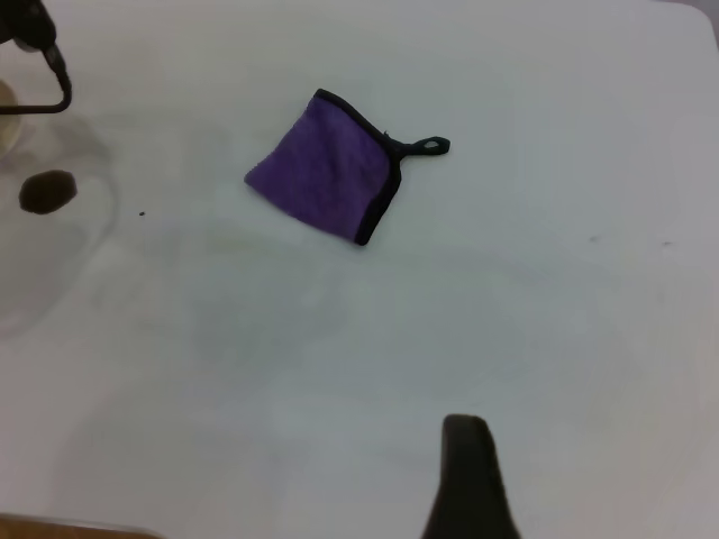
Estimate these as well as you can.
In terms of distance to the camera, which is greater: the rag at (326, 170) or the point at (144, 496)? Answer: The rag at (326, 170).
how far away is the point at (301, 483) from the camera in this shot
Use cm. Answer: 45.8 centimetres.
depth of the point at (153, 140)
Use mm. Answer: 605 millimetres.
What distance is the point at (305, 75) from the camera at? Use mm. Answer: 648 millimetres.
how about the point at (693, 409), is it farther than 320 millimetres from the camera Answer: Yes.
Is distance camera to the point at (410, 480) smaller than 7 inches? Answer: No.
